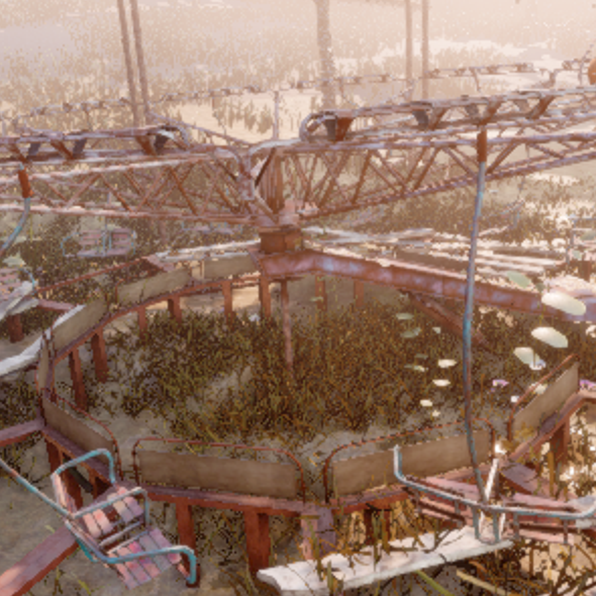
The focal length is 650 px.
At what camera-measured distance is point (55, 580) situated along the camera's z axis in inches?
227

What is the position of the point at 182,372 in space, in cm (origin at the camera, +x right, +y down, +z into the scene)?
(-178, 111, 977)

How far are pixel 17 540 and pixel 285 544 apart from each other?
3083mm

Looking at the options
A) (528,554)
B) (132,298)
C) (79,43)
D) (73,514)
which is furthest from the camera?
(79,43)

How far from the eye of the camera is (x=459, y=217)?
16146 mm

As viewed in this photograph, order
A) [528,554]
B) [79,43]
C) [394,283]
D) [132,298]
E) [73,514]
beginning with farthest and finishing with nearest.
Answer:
[79,43], [132,298], [394,283], [528,554], [73,514]

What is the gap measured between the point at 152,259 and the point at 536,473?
9.46 meters

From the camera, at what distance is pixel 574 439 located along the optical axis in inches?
305

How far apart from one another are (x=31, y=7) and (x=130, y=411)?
213ft

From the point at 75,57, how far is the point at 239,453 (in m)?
44.2

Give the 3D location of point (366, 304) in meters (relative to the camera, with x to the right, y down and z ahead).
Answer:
(1.17, 0.08, 11.59)

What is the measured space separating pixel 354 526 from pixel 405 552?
1319 mm

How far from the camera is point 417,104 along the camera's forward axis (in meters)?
3.46

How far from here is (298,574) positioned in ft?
15.3

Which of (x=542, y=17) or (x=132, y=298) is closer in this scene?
(x=132, y=298)

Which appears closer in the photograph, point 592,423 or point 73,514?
point 73,514

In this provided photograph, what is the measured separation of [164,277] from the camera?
36.6ft

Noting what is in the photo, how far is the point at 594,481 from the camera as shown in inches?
261

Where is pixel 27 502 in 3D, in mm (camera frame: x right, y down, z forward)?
(-3377, 2513, 7901)

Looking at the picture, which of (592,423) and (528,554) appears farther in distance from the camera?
(592,423)

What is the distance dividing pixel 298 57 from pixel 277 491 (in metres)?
42.3

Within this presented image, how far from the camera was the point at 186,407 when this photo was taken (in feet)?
30.8

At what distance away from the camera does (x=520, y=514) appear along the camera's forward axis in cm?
410
